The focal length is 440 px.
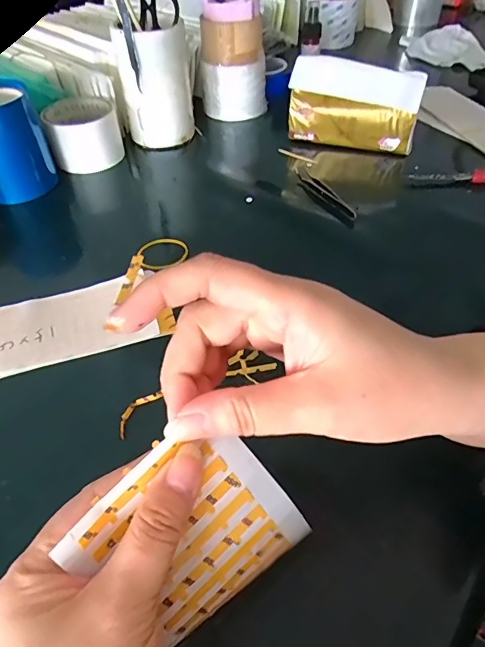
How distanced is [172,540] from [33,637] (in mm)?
52

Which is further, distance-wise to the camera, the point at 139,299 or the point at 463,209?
the point at 463,209

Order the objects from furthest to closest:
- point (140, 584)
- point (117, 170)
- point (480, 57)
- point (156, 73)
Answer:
point (480, 57), point (117, 170), point (156, 73), point (140, 584)

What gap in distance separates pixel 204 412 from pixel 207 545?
59mm

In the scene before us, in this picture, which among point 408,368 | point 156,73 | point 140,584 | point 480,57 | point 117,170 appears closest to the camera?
point 140,584

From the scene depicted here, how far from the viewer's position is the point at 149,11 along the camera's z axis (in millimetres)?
500

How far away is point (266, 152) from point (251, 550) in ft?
2.011

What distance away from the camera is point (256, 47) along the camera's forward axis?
57.5 centimetres

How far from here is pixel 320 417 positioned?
0.175m

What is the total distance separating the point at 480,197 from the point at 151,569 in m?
0.522

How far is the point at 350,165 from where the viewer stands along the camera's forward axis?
0.583 m

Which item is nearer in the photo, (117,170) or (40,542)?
(40,542)

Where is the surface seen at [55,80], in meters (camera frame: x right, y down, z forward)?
(-0.242, -0.314, 0.573)

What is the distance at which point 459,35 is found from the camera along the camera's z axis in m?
0.772

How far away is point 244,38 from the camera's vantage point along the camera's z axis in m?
0.563

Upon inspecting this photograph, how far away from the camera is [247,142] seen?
66.4 centimetres

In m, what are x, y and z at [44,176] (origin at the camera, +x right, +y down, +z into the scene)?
(-0.233, -0.173, 0.521)

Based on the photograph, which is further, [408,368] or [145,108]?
[145,108]

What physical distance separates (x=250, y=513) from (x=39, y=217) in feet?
1.578

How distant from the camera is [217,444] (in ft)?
0.643

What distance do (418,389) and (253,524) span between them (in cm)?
9.2

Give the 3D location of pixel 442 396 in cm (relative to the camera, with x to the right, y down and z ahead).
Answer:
(8.3, 3.1, 18.5)

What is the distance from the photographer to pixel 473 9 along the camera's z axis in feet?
2.995
